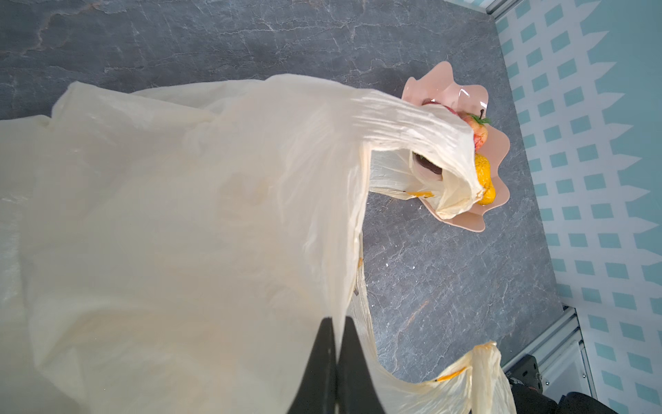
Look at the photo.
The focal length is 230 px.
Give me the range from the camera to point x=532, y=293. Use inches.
20.2
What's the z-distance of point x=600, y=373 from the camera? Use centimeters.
54.1
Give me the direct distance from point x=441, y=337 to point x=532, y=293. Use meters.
0.294
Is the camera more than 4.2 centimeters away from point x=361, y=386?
yes
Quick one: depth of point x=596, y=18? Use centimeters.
47.5
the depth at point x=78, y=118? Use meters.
0.211
